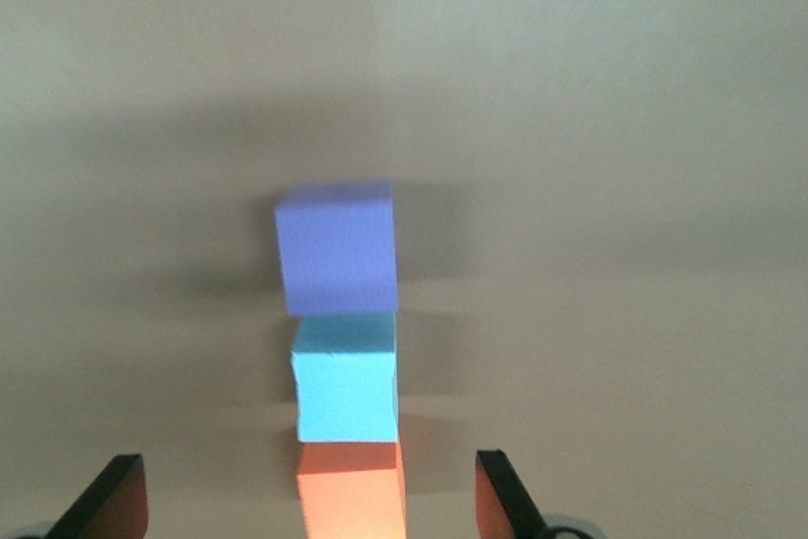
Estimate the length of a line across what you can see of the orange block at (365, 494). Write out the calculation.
Physical size: about 6.3 cm
Opposite edges: (302, 496), (405, 493)
Size in the image = sqrt((405 - 302)^2 + (496 - 493)^2) = 103 px
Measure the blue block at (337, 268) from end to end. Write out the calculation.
Physical size: about 7.2 cm
Opposite edges: (332, 186), (341, 313)
Size in the image = sqrt((341 - 332)^2 + (313 - 186)^2) = 127 px
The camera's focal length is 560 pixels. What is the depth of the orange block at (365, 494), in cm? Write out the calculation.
Depth = focal length * physical size / size in the image = 560 * 6.3 / 103 = 34.3 cm
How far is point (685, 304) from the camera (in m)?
0.347
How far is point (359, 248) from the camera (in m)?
0.284
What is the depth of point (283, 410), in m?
0.395
